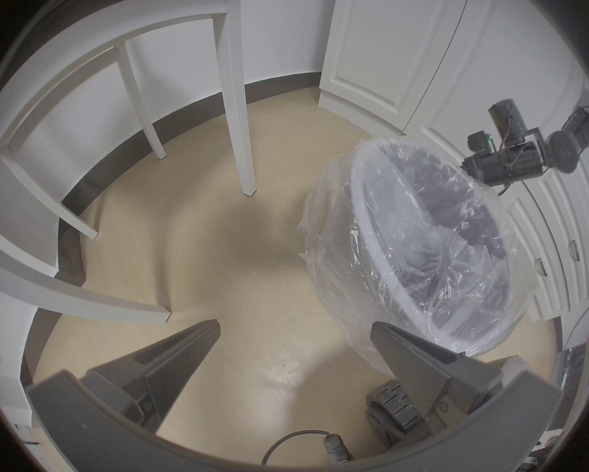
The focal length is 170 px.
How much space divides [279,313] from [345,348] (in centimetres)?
14.2

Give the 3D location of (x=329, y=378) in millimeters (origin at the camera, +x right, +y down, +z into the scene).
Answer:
(64, 257, 241)

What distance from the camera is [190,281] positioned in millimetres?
296

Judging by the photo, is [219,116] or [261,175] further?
[219,116]

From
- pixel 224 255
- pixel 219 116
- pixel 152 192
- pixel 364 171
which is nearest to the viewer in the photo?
pixel 364 171

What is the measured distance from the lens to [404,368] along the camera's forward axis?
0.171 ft

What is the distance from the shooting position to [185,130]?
50.6 cm

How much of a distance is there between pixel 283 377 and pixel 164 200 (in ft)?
1.622

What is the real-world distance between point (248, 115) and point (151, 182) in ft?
1.474

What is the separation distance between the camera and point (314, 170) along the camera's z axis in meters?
0.461

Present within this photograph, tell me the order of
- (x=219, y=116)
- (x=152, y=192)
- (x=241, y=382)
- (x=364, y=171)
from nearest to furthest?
(x=364, y=171) → (x=241, y=382) → (x=152, y=192) → (x=219, y=116)

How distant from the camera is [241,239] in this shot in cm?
34.6

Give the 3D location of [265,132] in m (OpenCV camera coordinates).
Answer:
(-0.101, -0.361, 0.529)

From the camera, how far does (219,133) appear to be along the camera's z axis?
0.513 meters

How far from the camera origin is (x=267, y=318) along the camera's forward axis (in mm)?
283

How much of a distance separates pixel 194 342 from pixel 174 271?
311mm

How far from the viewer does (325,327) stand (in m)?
0.284

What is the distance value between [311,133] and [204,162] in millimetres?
377

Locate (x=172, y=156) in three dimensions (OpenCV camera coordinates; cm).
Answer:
(-40.6, -26.7, 45.0)

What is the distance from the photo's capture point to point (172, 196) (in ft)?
1.250

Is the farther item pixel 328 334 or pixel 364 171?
pixel 328 334

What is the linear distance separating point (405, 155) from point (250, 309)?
0.336 metres

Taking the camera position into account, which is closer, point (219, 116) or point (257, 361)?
point (257, 361)
